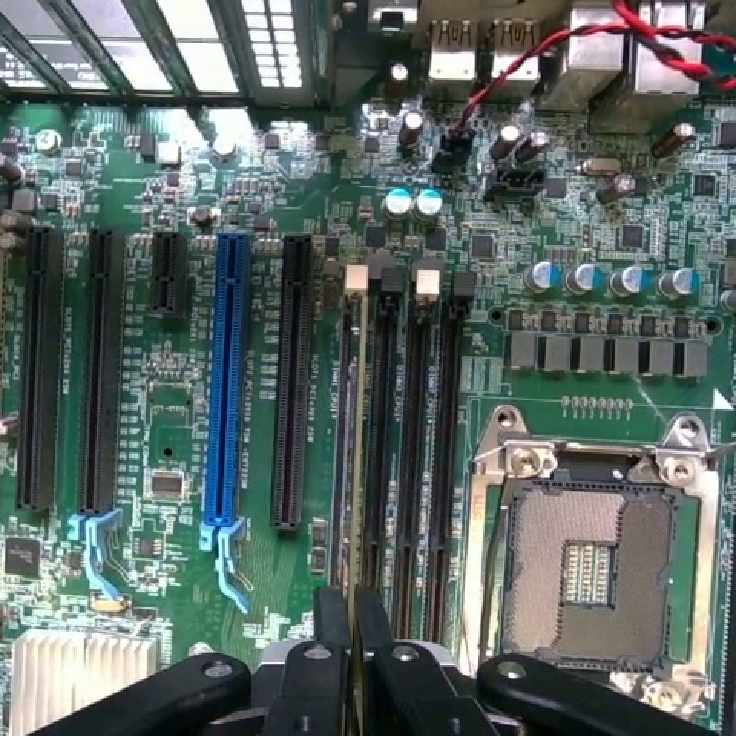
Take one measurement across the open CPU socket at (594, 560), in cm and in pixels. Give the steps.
Real size ≈ 7.6 cm
Opposite edges: (467, 554), (712, 566)
Size in pixels = √((712 - 467)² + (566 - 554)²) = 245 px
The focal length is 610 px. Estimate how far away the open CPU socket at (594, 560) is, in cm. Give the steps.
Distance from the camera = focal length · real size / size in pixels = 610 · 7.6 / 245 = 18.9 cm
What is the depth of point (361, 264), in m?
0.193
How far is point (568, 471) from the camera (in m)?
0.189
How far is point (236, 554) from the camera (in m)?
0.195
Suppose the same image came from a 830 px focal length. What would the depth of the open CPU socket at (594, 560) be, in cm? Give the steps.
Distance from the camera = focal length · real size / size in pixels = 830 · 7.6 / 245 = 25.7 cm
